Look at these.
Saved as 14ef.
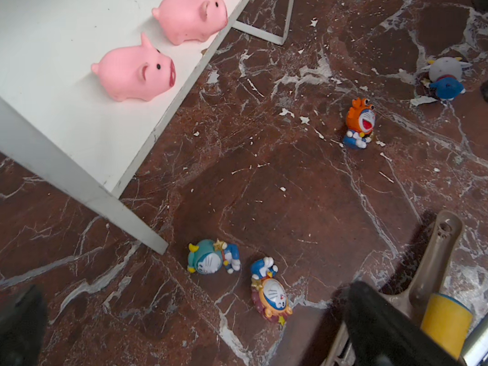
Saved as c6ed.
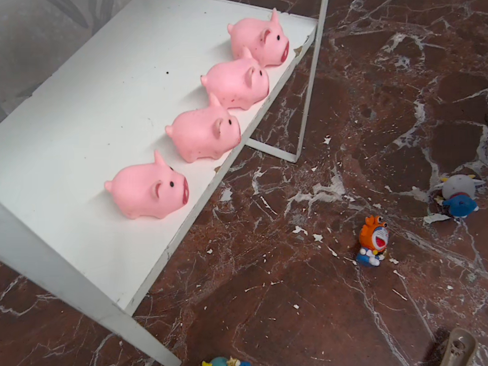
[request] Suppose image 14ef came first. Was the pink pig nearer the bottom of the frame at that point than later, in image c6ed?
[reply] no
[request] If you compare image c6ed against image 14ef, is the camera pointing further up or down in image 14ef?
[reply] down
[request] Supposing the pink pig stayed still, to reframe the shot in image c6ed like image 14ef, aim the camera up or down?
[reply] down
